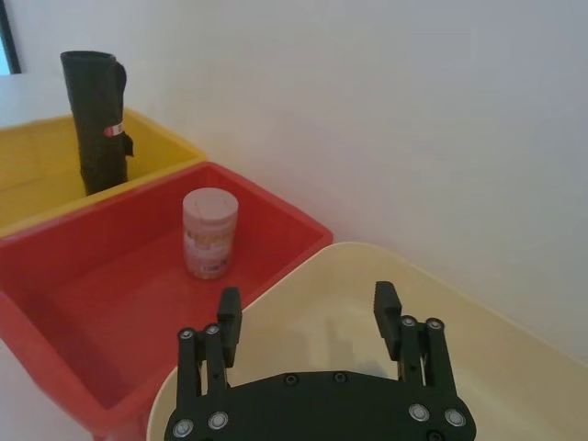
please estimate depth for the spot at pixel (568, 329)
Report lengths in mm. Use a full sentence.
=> Measured from the camera, the spot at pixel (568, 329) is 298 millimetres away.
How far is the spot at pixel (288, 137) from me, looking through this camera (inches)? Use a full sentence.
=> Looking through the camera, the spot at pixel (288, 137) is about 15.8 inches away.
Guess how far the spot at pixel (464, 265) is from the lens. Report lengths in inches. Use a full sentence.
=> From the viewpoint of this photo, the spot at pixel (464, 265) is 12.9 inches away.
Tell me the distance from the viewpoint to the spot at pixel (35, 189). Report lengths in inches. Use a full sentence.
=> Measured from the camera, the spot at pixel (35, 189) is 16.2 inches away.
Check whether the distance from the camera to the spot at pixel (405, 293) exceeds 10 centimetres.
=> Yes
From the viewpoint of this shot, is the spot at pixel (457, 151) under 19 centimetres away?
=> No
